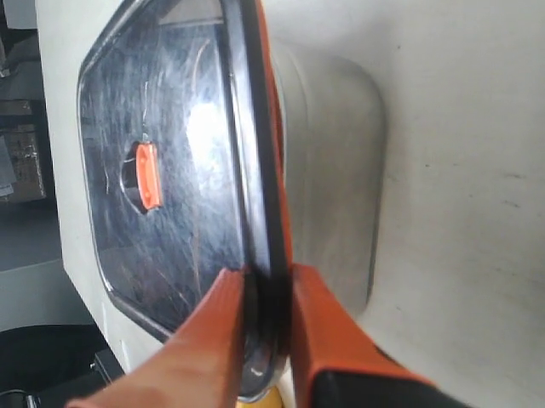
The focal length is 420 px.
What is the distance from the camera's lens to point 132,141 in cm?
18.6

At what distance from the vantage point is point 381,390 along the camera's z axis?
0.063m

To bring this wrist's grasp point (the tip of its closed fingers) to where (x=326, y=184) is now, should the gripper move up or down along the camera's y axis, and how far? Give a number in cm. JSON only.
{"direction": "up", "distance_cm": 3.3}

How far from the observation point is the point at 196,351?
75 mm

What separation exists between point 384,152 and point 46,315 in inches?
72.08

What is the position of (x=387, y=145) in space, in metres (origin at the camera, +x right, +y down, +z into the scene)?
(0.047, -0.017, 0.170)

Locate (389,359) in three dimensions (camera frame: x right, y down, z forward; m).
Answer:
(0.021, 0.030, 0.074)

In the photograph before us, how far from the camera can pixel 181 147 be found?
14.6cm

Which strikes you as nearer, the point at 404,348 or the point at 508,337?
the point at 508,337

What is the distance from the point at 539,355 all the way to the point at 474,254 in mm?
35

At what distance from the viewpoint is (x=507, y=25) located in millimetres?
127

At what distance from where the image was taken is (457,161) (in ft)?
0.480

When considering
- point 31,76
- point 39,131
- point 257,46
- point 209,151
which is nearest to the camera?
point 257,46

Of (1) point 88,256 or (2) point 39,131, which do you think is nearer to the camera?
(1) point 88,256

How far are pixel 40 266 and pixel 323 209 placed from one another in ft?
5.621

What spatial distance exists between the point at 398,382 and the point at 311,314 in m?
0.026

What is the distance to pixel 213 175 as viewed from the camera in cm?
12.9

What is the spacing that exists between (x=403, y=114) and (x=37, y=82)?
7.491ft

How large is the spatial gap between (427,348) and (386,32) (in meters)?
0.125

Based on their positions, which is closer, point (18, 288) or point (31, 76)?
point (18, 288)

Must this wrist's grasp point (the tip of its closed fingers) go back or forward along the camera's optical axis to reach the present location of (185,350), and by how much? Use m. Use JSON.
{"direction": "back", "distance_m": 0.045}

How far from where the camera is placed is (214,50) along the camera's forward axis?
11.9 centimetres

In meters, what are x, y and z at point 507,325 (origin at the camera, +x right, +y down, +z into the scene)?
(0.077, 0.046, 0.139)

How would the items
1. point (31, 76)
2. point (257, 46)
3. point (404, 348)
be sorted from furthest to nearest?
point (31, 76) → point (404, 348) → point (257, 46)

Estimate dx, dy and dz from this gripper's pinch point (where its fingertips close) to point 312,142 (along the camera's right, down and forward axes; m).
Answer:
(0.015, -0.047, 0.020)

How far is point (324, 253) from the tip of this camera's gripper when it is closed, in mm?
42

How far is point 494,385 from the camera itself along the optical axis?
0.145 metres
